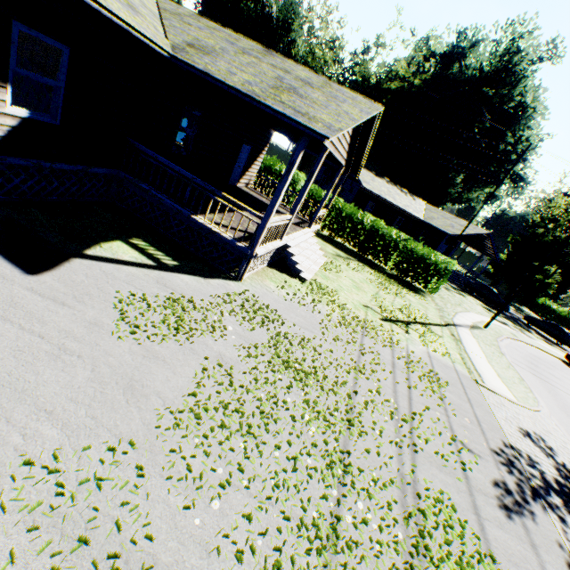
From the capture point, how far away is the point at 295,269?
11.1 metres

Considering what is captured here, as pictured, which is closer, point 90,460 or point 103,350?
point 90,460

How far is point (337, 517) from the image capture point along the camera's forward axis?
3.92m

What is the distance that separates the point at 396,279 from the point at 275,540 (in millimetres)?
18637

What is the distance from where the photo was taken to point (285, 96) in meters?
7.32

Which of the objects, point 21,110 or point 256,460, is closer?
point 256,460

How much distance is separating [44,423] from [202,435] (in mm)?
1849

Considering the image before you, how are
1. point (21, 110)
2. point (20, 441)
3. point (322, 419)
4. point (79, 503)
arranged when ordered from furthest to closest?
point (21, 110), point (322, 419), point (20, 441), point (79, 503)

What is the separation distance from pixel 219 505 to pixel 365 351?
240 inches

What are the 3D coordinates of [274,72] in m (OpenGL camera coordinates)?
(-0.32, 6.56, -8.80)

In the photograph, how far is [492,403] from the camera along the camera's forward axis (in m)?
9.66

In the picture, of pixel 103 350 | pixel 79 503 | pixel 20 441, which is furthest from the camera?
pixel 103 350

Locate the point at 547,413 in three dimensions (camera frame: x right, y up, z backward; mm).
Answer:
(10282, -5045, -11172)

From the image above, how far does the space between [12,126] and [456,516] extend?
37.2 ft

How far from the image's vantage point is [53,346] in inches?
163

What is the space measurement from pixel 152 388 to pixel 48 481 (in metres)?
1.53

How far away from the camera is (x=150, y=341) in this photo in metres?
5.02

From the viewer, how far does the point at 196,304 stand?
261 inches

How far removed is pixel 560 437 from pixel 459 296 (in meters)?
18.3

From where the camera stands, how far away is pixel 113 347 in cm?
460

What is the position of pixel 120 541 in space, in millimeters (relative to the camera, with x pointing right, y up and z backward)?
(-1605, -2501, -2783)

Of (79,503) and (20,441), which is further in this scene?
(20,441)

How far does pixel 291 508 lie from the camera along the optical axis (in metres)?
3.78
